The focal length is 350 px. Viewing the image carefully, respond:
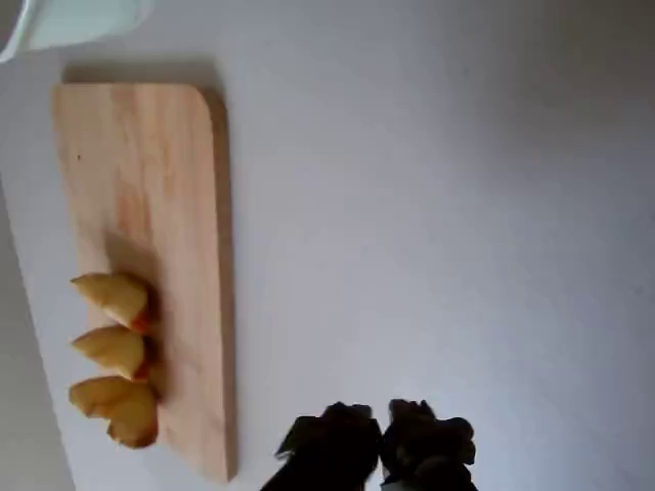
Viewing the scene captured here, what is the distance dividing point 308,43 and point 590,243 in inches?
4.34

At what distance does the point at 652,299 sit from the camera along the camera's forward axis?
0.095m

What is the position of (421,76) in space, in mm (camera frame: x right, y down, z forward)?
(38, -60, 110)

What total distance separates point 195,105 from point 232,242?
0.211 ft

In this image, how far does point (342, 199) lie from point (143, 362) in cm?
18.3

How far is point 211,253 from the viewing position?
181mm

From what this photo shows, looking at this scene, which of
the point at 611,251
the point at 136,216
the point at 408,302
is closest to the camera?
the point at 611,251

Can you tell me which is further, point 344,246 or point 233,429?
point 233,429

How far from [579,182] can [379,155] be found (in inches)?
2.28

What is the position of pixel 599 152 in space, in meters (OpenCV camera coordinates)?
(0.079, -0.030, 0.093)

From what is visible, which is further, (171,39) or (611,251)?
(171,39)

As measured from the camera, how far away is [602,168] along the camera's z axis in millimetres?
93

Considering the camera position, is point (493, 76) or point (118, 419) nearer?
point (493, 76)

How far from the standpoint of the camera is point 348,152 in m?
0.130

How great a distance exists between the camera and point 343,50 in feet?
0.396

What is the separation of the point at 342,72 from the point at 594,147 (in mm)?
78

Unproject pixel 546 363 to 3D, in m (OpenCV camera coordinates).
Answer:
(0.080, 0.031, 0.116)

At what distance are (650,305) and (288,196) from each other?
0.123 m

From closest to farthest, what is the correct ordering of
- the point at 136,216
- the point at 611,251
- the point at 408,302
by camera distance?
1. the point at 611,251
2. the point at 408,302
3. the point at 136,216

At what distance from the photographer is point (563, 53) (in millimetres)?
91

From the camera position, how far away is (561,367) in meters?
0.113

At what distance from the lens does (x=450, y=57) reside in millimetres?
105

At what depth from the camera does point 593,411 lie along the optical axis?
11.2cm
